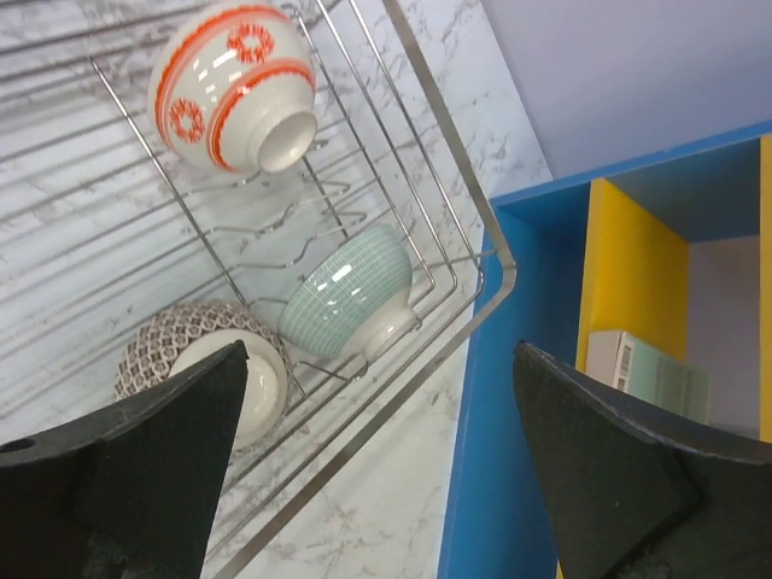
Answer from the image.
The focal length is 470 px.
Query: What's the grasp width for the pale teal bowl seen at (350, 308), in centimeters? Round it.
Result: 9
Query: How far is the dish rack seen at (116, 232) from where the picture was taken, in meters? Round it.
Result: 0.32
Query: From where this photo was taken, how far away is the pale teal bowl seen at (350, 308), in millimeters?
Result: 293
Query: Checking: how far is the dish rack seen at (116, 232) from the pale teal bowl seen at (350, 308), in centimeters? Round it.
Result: 18
